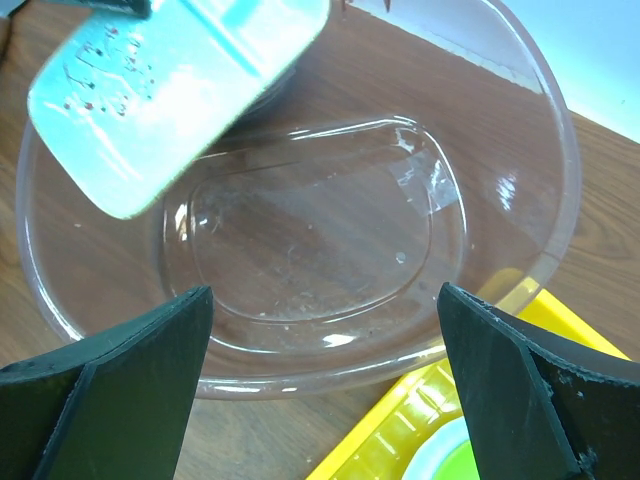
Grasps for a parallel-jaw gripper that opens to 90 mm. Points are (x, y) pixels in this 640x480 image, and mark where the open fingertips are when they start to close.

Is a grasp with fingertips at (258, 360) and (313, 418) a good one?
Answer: Yes

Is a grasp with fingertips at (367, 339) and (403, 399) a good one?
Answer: Yes

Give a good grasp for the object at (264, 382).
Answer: [[323, 355], [332, 412]]

